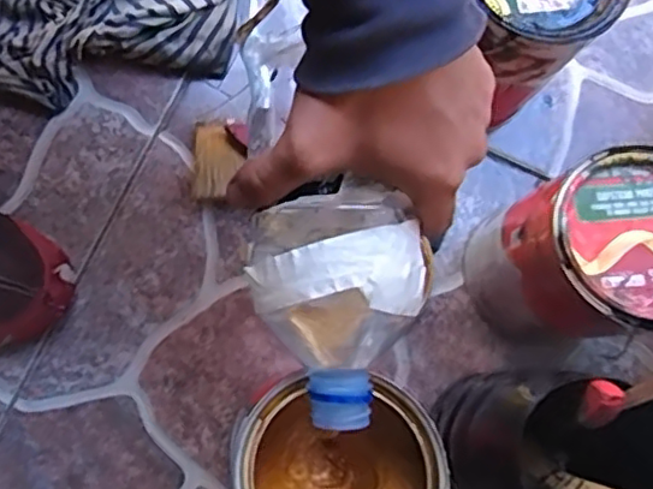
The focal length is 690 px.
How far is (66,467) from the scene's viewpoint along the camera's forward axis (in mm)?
452

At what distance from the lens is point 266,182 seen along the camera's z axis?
0.996ft

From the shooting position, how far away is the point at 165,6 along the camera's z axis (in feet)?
1.594

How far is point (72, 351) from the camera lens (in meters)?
0.467

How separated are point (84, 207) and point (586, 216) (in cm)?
32.6

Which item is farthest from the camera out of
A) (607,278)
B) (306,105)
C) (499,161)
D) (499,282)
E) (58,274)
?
(499,161)

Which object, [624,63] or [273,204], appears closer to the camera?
[273,204]

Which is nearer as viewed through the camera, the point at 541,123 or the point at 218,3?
the point at 218,3

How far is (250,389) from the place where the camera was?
1.562 ft

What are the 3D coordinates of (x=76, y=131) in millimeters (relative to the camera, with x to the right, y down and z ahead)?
(-187, -84, 494)

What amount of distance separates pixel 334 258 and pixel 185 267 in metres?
0.204

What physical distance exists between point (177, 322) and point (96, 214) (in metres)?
0.099

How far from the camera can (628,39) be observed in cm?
57.9

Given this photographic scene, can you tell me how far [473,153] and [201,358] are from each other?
251mm

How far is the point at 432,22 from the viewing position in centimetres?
27.0

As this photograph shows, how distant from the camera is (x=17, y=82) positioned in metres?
0.483

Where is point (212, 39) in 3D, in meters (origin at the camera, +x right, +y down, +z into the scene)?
(-0.085, -0.153, 0.503)

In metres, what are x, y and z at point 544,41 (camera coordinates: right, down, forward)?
(0.123, -0.118, 0.417)

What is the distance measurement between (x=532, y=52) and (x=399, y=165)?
166mm

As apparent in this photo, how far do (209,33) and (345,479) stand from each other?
1.055ft

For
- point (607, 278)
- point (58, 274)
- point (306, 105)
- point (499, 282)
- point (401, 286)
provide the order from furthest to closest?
1. point (499, 282)
2. point (58, 274)
3. point (607, 278)
4. point (401, 286)
5. point (306, 105)

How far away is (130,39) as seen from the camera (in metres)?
0.488

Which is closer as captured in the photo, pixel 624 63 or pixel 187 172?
pixel 187 172
